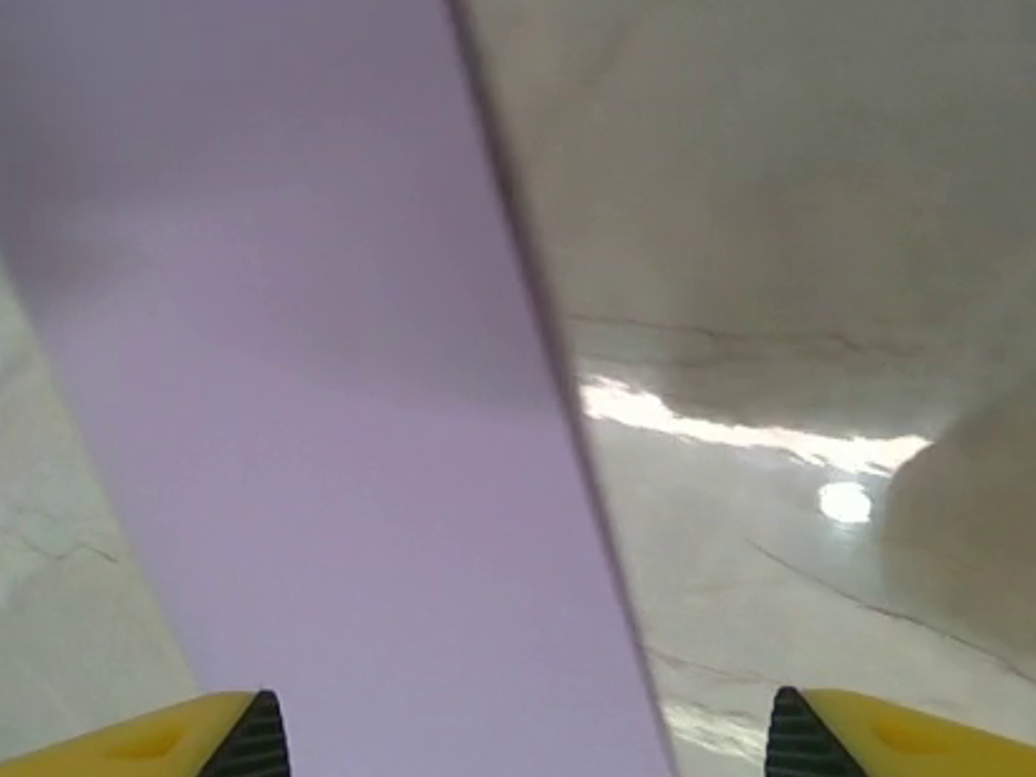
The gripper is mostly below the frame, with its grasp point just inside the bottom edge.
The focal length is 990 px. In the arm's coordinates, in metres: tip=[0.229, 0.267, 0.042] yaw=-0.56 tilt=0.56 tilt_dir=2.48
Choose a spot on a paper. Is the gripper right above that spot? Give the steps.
Paper: pixel (283, 314)
Going straight down, the gripper lands at: (667, 569)
Offset right in the picture ≈ -0.057 m
Offset up in the picture ≈ 0.022 m
Picture right, in the arm's axes = (cos(yaw), sin(yaw)) = (cos(-0.56), sin(-0.56)) = (0.847, -0.531)
Picture up, in the arm's axes = (-sin(yaw), cos(yaw)) = (0.531, 0.847)
Move = offset right × picture right + offset up × picture up = -0.057 × (0.847, -0.531) + 0.022 × (0.531, 0.847) = (-0.037, 0.049) m
New position = tip + move = (0.229, 0.267) + (-0.037, 0.049) = (0.192, 0.316) m
Distance to move = √((-0.037)² + 0.049²) = 0.061 m
Lined up (within 0.02 m)? 0.061 ≥ 0.02, so no
